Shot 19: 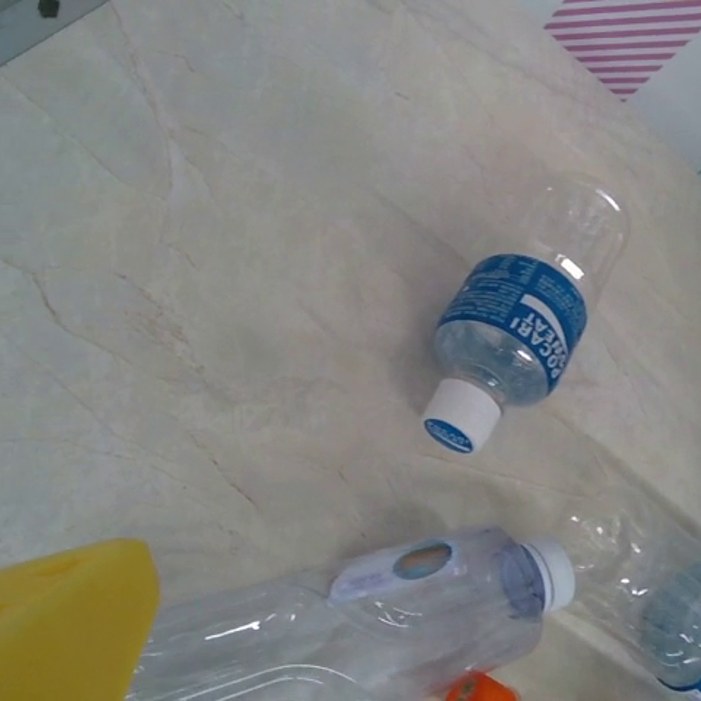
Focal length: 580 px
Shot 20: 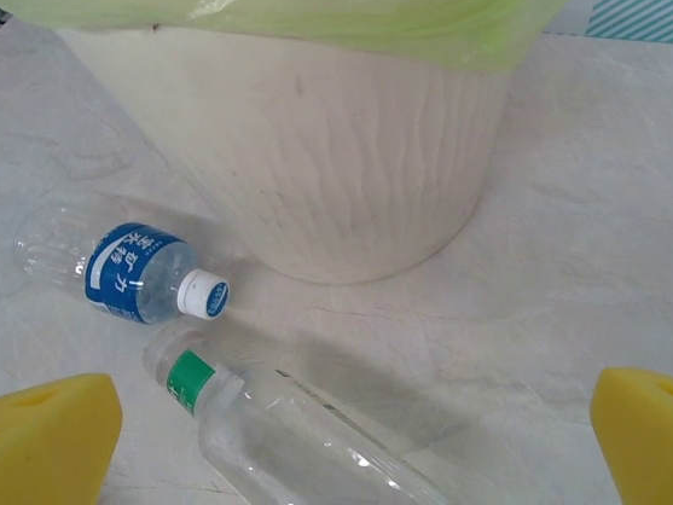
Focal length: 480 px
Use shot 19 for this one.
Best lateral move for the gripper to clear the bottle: left.
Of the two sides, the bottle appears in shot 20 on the left.
